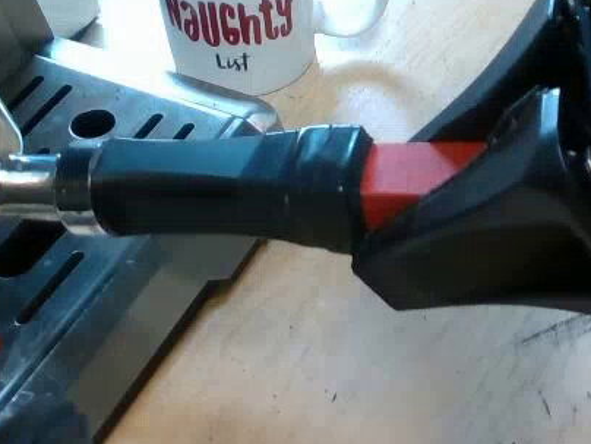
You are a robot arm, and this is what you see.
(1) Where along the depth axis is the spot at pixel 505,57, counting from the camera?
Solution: About 20.8 cm from the camera.
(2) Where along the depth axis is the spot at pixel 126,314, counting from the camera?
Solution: About 33.2 cm from the camera.
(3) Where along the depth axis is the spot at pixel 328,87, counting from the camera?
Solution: About 49.3 cm from the camera.
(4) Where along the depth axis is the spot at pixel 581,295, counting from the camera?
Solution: About 19.3 cm from the camera.
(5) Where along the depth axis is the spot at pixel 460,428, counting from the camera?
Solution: About 34.3 cm from the camera.
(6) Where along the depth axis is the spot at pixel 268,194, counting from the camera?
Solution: About 22.0 cm from the camera.
